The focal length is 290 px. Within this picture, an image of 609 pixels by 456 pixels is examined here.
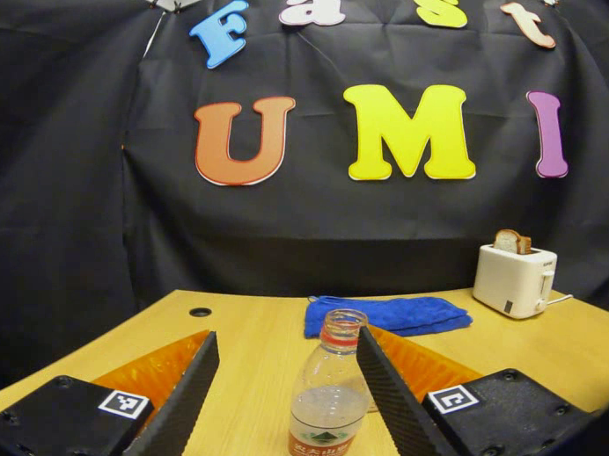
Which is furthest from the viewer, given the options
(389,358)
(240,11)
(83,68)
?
(240,11)

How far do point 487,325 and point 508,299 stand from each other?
0.084m

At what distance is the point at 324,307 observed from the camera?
1.898 feet

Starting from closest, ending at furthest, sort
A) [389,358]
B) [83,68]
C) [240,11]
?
[389,358]
[83,68]
[240,11]

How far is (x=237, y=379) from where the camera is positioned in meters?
0.351

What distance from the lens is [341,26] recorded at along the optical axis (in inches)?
25.15

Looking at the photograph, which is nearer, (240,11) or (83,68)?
(83,68)

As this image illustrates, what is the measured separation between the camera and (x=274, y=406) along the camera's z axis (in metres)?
0.292

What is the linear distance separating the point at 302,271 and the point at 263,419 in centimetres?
46.3

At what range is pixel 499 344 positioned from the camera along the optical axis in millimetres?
374

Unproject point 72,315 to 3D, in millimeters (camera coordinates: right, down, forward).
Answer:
(-633, 286, 545)

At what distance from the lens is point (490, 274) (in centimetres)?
55.1

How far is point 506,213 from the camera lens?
61.6cm

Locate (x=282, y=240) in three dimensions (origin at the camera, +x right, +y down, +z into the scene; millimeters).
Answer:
(-55, 34, 686)

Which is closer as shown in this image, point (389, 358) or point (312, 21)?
point (389, 358)

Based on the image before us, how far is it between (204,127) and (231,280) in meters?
0.492

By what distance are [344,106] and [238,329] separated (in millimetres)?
642

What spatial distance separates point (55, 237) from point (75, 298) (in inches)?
7.77

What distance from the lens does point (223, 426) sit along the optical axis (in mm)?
242

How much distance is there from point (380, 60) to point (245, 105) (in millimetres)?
409

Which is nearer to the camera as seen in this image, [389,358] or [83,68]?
[389,358]

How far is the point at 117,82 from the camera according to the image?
0.637m

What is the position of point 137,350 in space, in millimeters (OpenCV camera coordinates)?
(-288, 248, 388)
